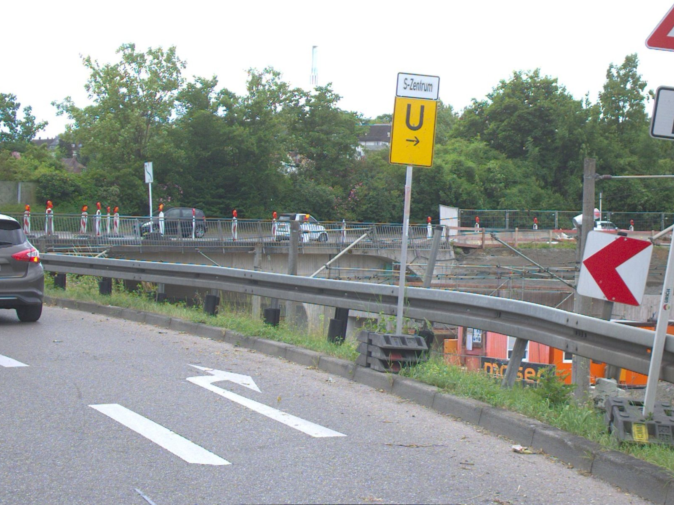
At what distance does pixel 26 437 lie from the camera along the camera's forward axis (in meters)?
9.97

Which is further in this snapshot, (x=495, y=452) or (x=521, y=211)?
(x=521, y=211)

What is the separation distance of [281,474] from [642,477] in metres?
2.13

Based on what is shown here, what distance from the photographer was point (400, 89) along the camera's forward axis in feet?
42.7

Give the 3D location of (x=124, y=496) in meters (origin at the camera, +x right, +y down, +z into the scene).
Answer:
(-1.16, 1.33, 7.89)

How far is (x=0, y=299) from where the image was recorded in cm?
1854

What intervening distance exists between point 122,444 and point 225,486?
1.69m

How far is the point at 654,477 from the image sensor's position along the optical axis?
7894mm

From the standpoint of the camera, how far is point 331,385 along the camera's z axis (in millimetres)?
13051

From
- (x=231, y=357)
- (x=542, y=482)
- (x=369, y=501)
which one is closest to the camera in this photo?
(x=369, y=501)

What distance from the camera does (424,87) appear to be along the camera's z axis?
13.0 metres

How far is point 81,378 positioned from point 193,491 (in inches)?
219

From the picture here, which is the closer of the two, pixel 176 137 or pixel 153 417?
pixel 153 417

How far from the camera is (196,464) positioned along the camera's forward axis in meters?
8.90

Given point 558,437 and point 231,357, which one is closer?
point 558,437

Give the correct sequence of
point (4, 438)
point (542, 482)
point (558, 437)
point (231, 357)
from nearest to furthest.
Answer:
point (542, 482)
point (558, 437)
point (4, 438)
point (231, 357)

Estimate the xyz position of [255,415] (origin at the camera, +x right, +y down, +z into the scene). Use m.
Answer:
(-0.62, 1.24, 11.02)

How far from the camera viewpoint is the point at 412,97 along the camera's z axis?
1304 centimetres

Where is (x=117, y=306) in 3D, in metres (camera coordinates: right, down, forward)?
(-3.27, 0.80, 21.50)

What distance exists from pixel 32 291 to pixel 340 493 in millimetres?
11514

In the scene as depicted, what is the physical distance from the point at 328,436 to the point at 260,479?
1.67 metres

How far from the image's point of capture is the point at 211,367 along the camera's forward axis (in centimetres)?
1459

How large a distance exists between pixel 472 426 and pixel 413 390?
1532mm
